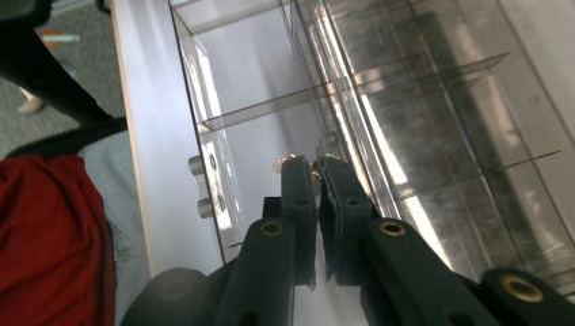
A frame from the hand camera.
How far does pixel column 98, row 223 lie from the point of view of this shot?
0.347 meters
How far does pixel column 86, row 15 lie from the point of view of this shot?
1.087 meters
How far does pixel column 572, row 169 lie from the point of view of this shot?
0.196 meters
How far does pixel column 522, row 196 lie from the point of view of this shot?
0.214 meters
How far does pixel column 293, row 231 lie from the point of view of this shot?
0.070 meters
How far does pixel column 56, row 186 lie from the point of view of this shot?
0.343 meters
